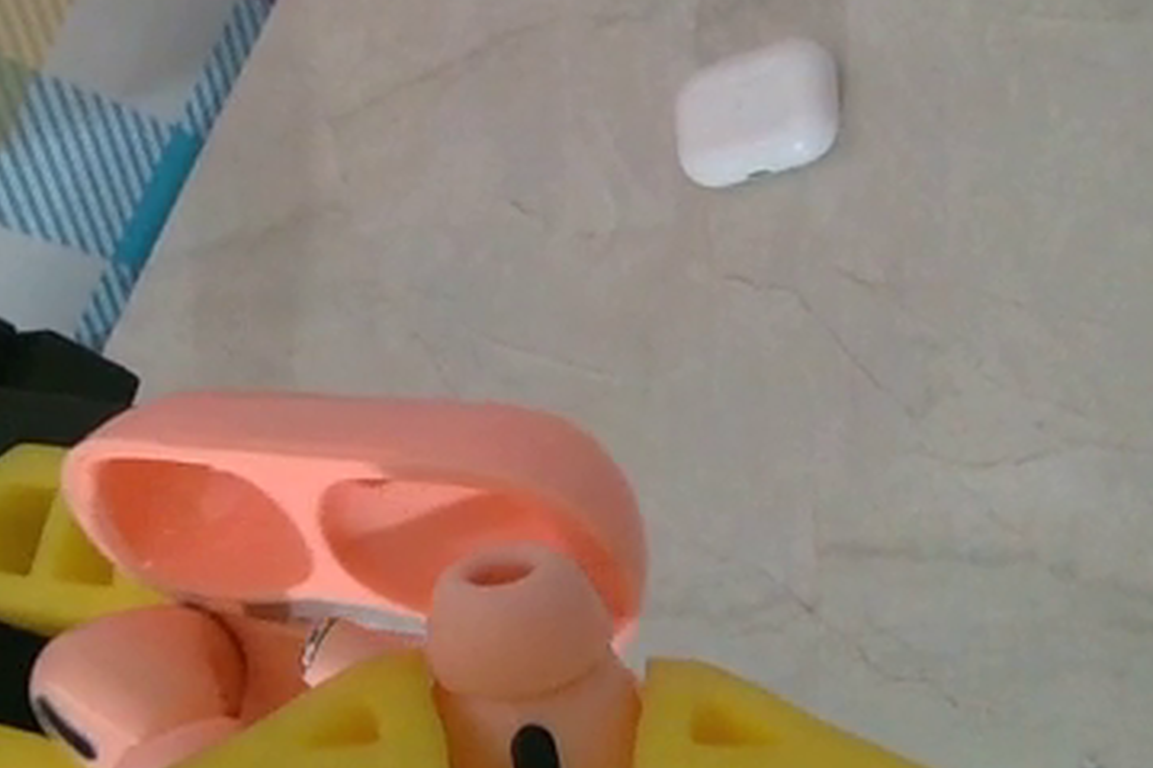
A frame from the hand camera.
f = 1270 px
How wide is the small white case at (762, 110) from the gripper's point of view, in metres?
About 0.055 metres across.
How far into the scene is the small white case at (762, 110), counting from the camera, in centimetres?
It's roughly 42.4 centimetres from the lens.
